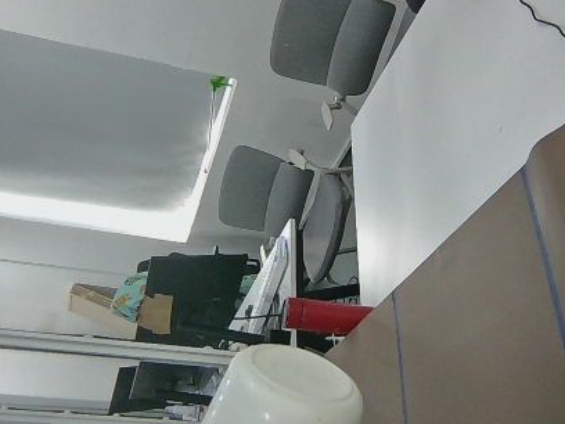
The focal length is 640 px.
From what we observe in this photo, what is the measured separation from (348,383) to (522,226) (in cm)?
56.4

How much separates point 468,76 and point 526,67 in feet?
0.610

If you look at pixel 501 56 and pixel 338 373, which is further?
pixel 501 56

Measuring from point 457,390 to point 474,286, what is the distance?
0.142 meters

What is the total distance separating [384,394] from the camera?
1.095 metres

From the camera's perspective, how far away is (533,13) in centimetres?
99.4

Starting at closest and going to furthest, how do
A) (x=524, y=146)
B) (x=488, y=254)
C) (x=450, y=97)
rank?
1. (x=488, y=254)
2. (x=524, y=146)
3. (x=450, y=97)

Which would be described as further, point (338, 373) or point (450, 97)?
point (450, 97)

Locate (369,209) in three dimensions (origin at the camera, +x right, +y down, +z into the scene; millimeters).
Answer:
(214, -5, 1575)

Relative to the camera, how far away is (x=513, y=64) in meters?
1.033

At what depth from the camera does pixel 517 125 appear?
99.8 centimetres

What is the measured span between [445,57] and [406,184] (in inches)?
11.24

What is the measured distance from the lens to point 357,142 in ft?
5.675

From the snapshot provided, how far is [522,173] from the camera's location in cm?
79.2

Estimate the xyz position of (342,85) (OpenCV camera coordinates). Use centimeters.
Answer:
(23.9, -50.4, 251.2)

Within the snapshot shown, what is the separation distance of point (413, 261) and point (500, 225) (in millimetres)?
479

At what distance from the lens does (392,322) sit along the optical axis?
3.625 feet

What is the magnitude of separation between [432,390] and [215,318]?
1.427 meters

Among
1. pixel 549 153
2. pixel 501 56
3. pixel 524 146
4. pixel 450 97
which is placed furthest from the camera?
pixel 450 97

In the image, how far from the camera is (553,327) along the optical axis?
69.6 cm

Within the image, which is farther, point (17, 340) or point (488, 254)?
point (17, 340)

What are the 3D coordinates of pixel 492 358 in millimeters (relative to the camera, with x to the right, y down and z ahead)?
(265, 184, 804)

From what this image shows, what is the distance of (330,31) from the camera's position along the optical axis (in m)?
2.472
